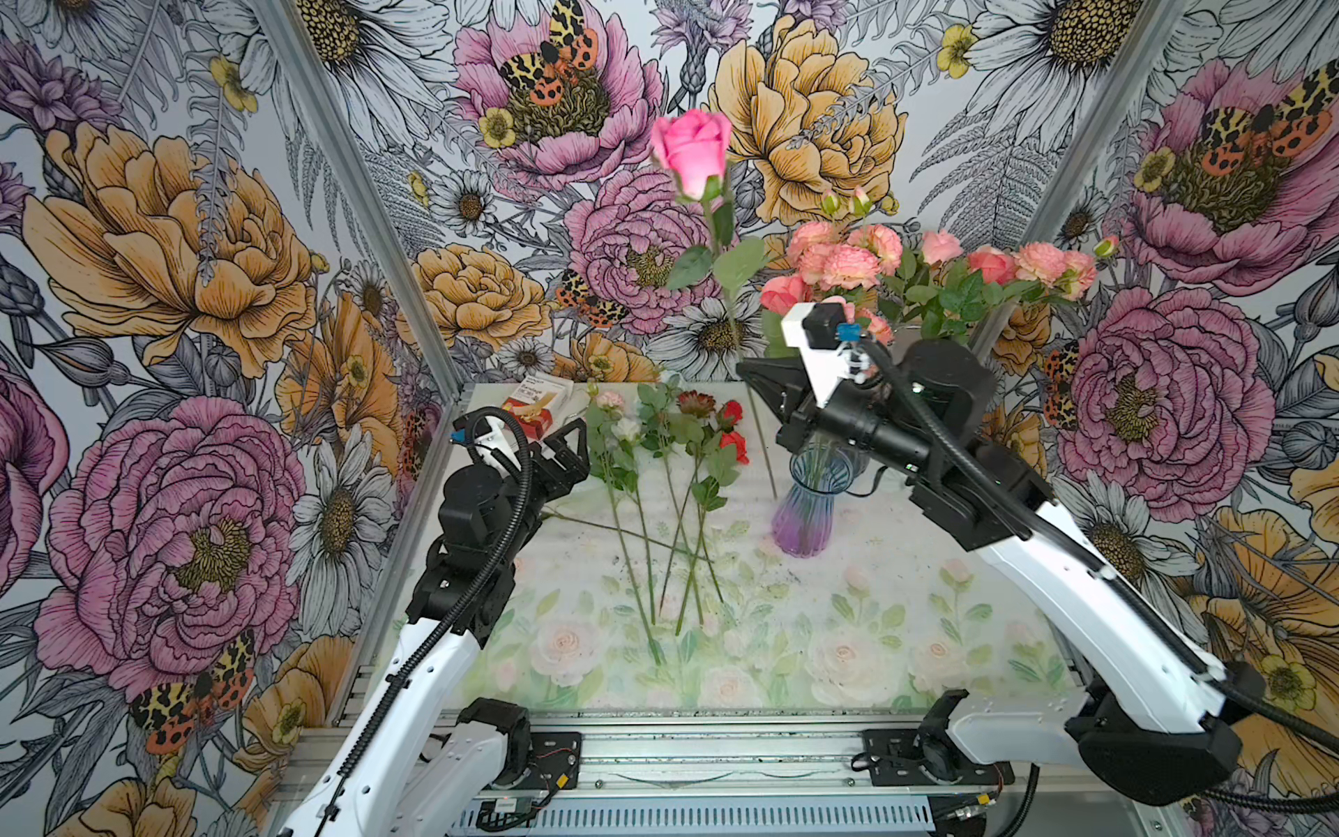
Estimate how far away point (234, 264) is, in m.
0.665
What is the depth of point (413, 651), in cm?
47.0
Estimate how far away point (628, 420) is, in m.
1.095
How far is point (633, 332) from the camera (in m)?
1.164
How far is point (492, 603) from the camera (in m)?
0.530
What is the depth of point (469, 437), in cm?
59.2
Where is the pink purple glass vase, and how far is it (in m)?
(803, 522), 0.870 m
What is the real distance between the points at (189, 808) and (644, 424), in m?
0.837
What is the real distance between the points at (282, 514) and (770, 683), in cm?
75.7
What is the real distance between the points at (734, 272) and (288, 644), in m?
0.811
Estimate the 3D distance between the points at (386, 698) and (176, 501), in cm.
37.2
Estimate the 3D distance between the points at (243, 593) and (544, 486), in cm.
42.1
